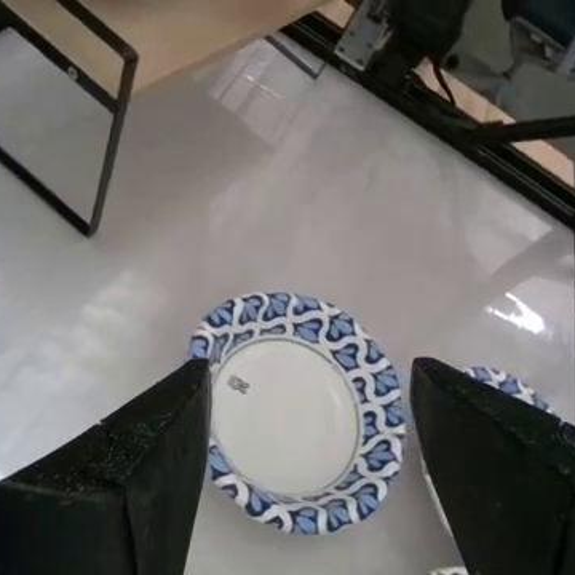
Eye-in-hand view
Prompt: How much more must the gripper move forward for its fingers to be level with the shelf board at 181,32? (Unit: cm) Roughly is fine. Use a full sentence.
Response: The remaining forward travel before the fingers are even with the shelf board at 181,32 is 32 centimetres.

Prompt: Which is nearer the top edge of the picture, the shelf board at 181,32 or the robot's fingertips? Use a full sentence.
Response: The shelf board at 181,32 is closer to the top edge than the robot's fingertips.

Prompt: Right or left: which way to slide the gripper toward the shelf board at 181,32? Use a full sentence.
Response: The side of the gripper that the shelf board at 181,32 is on is the left.

